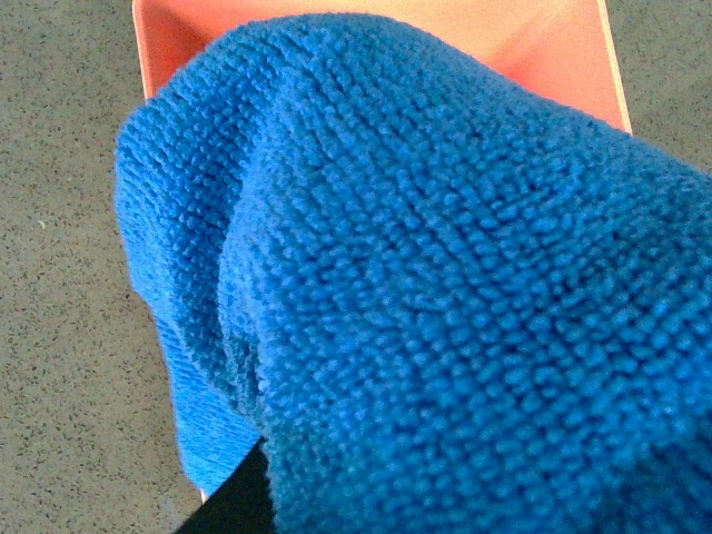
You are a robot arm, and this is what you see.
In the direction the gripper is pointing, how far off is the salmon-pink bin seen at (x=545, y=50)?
23.6 cm ahead.
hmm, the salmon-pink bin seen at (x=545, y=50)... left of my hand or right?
The answer is right.
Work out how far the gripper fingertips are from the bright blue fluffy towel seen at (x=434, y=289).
The fingertips are 4.3 cm from the bright blue fluffy towel seen at (x=434, y=289).
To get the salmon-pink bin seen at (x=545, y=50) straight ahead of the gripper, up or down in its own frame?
In the gripper frame, pointing straight at the salmon-pink bin seen at (x=545, y=50) requires the gripper to move up.
